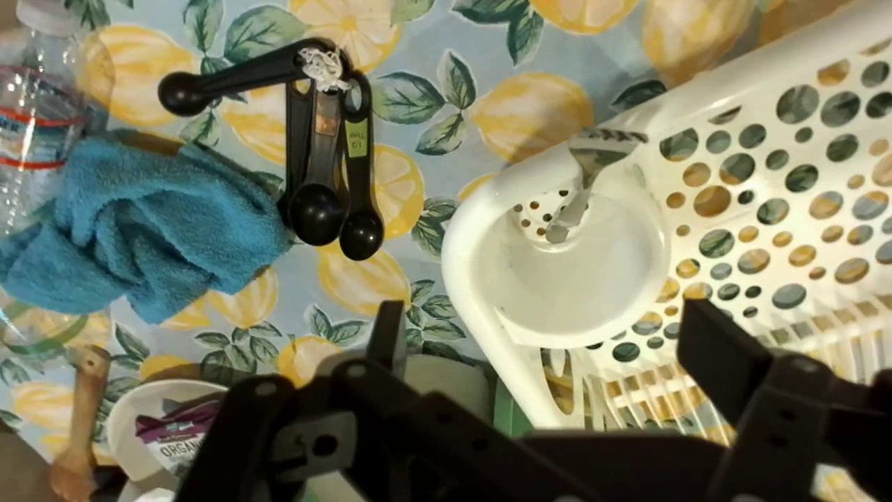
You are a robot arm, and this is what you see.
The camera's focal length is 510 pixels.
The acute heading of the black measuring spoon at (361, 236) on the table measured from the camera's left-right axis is 87 deg.
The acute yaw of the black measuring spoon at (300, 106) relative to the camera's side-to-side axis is 80 deg.
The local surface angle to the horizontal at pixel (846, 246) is 2 deg.
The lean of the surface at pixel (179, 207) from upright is 43 deg.
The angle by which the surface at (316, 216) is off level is 8 deg.
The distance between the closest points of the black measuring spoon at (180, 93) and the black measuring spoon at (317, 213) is 1.3 cm.
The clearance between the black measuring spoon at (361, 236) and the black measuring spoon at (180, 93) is 2.0 cm.
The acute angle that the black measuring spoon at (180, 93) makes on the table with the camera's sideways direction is 14 deg.
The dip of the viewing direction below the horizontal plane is 62 deg.
